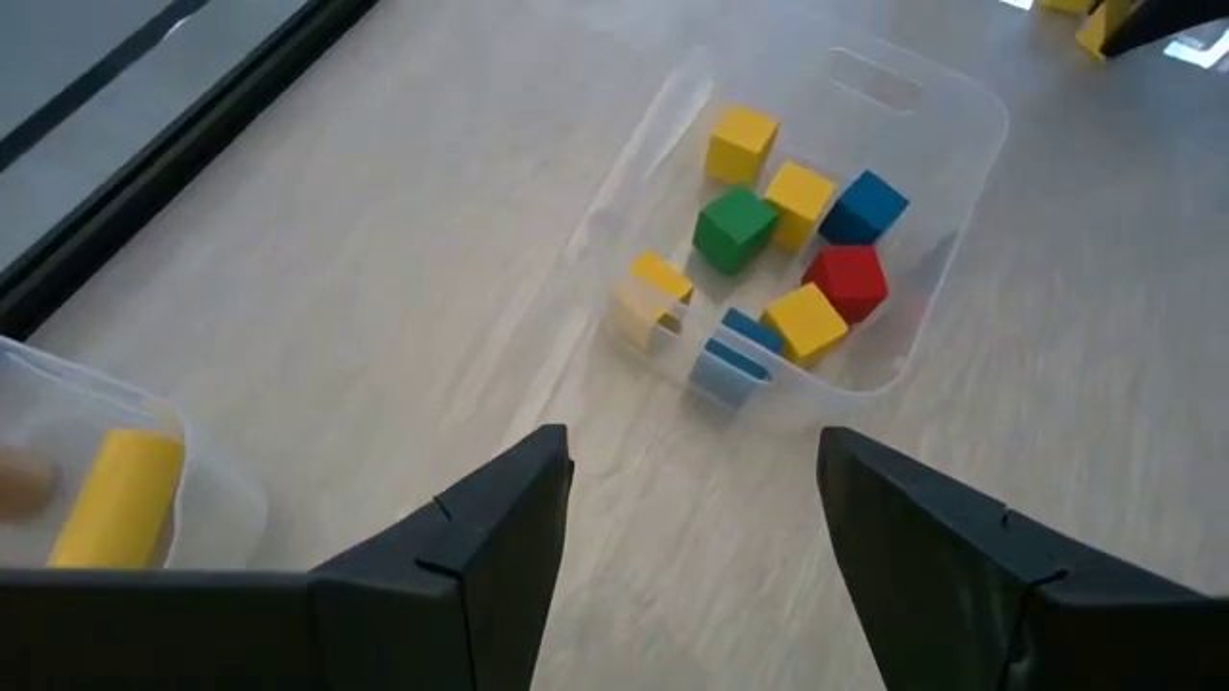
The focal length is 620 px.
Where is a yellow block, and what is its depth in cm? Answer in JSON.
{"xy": [121, 509], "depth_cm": 23.3}
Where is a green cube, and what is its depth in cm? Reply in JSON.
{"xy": [736, 219], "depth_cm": 31.4}
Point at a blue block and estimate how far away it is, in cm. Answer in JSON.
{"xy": [868, 208], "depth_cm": 32.2}
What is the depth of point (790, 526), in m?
0.284
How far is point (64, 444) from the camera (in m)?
0.277
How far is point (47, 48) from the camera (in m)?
0.390
